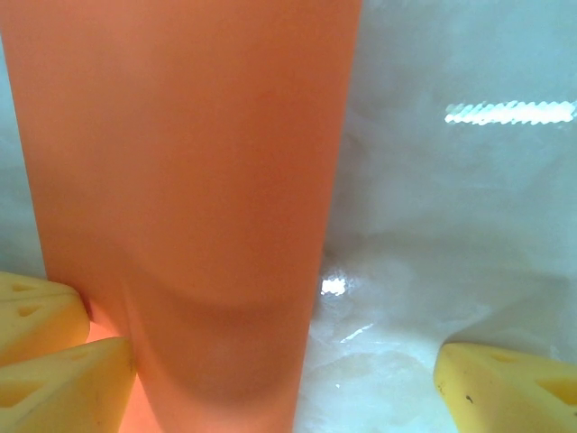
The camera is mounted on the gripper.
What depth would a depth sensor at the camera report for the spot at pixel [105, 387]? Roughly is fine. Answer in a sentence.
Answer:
The distance between the lens and the spot at pixel [105, 387] is 3 inches.
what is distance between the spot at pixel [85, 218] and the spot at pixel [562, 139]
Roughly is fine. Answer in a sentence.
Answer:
The 3D distance between the spot at pixel [85, 218] and the spot at pixel [562, 139] comes to 4 inches.
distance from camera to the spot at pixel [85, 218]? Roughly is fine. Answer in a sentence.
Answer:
The camera's distance to the spot at pixel [85, 218] comes out to 4 inches.
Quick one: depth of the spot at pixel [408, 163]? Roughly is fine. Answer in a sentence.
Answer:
The spot at pixel [408, 163] is at a depth of 3 inches.
